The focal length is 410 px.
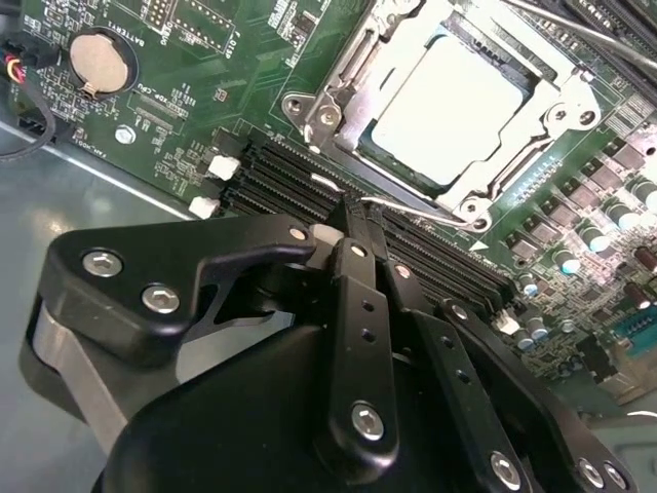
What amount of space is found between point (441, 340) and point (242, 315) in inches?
1.95

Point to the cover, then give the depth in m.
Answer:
(382, 51), 0.135 m

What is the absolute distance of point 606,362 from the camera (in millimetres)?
201

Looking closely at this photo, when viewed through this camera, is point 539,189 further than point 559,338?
No

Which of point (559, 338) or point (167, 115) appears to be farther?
point (559, 338)

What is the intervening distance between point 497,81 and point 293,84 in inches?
2.80

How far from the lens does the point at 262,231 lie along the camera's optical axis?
10.3 cm

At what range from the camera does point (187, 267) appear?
7.9 cm

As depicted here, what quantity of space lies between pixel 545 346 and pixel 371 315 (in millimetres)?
177

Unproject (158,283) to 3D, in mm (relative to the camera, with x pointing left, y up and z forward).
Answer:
(30, -7, 72)

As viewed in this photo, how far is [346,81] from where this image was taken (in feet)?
0.464

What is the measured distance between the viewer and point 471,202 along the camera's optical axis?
16.5cm

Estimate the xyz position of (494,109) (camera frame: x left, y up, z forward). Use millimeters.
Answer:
(-59, 48, 143)

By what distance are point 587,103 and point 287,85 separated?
109 millimetres

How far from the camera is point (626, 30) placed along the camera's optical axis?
0.436 ft

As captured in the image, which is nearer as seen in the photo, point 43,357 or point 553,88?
point 43,357

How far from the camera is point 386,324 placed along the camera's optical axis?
9.0 centimetres

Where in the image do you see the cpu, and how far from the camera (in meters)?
(447, 108), 0.143 meters

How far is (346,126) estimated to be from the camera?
149 millimetres

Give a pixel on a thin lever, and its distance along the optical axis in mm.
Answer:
[430,214], 176 mm
